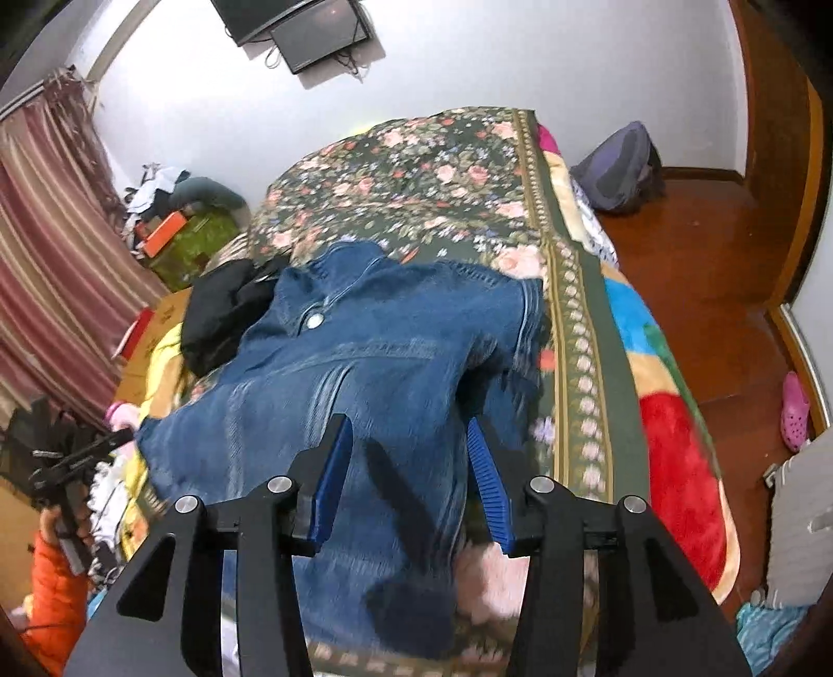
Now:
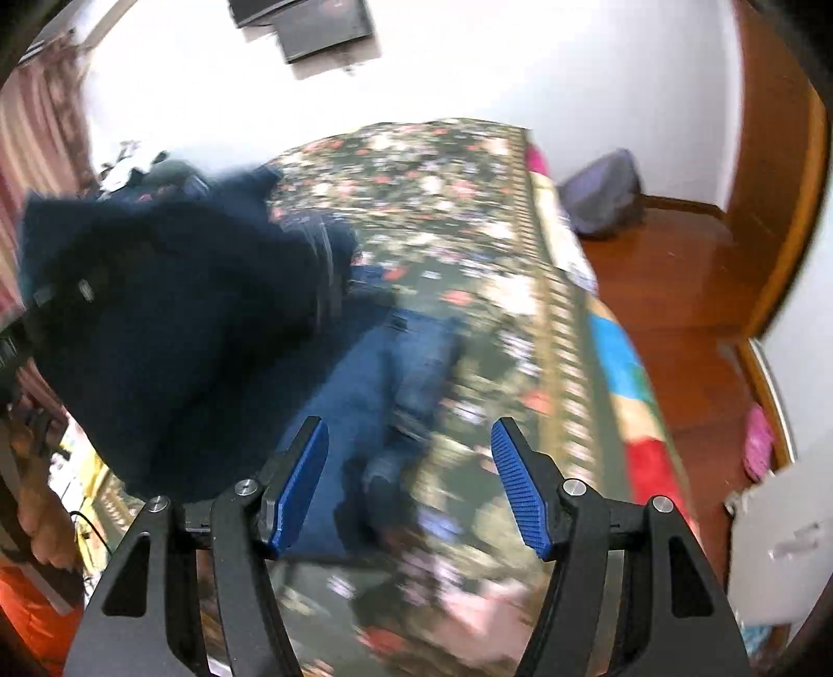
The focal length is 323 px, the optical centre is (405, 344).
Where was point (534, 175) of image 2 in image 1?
[544, 154]
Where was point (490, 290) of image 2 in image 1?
[501, 261]
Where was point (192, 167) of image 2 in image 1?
[216, 183]
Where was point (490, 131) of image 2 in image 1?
[497, 116]
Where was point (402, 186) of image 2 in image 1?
[418, 178]
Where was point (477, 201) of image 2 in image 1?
[491, 185]
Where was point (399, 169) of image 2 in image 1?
[413, 162]
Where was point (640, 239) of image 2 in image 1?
[662, 211]
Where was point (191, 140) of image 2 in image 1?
[210, 157]
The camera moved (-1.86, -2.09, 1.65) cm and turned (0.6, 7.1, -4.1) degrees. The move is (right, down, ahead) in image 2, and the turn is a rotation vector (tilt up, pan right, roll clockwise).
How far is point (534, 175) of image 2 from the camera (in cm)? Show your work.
Match in image 1: (544, 154)
Lens distortion: too large to triangulate
Depth by eye ≈ 60.8 cm
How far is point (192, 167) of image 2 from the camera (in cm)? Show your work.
Match in image 1: (216, 183)
Lens distortion: too large to triangulate
Depth by eye ≈ 128.1 cm
